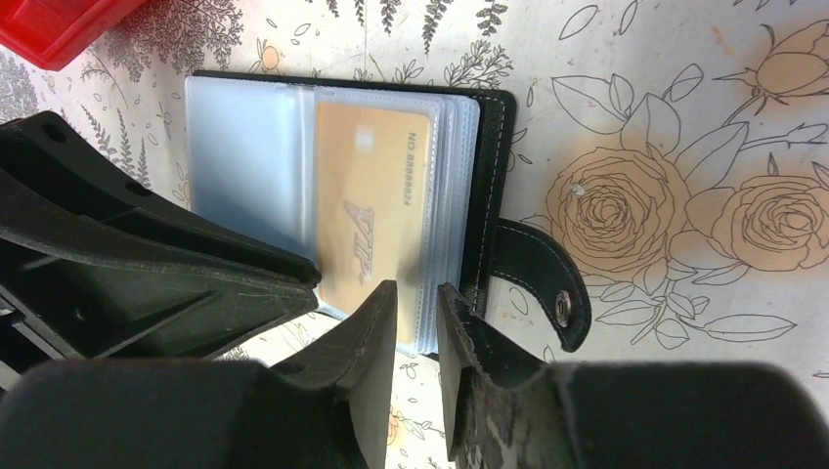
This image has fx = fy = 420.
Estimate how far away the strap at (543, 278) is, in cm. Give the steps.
Real size ≈ 4.3 cm
Edges: (496, 229), (588, 326)
Size in pixels = √((588 − 496)² + (326 − 229)²) = 134 px
Distance from the camera = focal length × real size / size in pixels = 420 × 4.3 / 134 = 13.5 cm
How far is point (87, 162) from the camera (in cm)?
16.0
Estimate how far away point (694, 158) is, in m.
0.12
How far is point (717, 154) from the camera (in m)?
0.11
